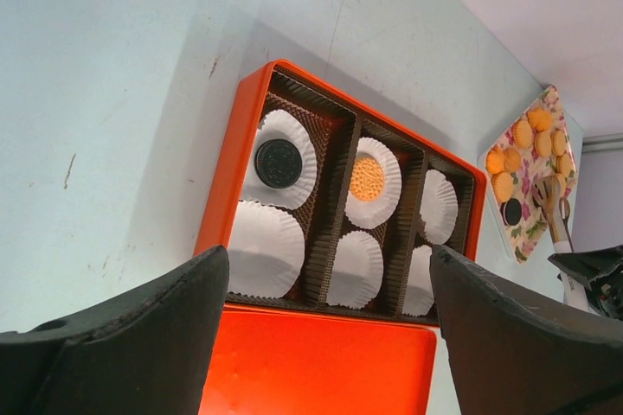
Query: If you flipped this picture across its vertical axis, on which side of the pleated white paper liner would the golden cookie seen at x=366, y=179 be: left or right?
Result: left
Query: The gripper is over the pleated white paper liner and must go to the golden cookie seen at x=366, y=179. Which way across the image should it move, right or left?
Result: right
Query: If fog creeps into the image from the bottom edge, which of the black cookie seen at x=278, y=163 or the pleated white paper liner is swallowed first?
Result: the pleated white paper liner
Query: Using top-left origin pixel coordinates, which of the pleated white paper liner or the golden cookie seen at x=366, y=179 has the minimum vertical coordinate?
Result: the golden cookie
